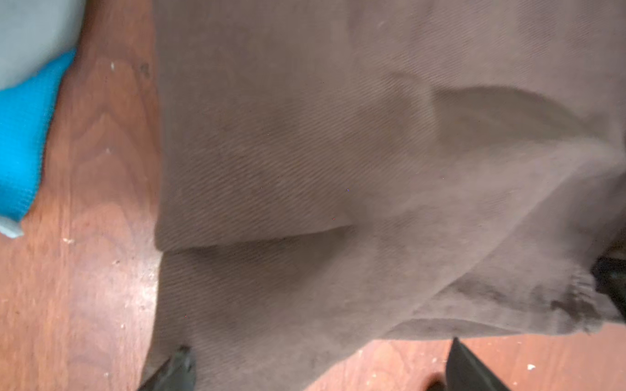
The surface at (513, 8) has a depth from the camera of 0.16 m.
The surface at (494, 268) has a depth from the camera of 0.20 m.
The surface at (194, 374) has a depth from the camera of 0.10 m.
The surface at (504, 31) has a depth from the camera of 0.16 m.
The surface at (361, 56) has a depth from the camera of 0.14 m.
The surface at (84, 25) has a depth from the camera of 0.12 m.
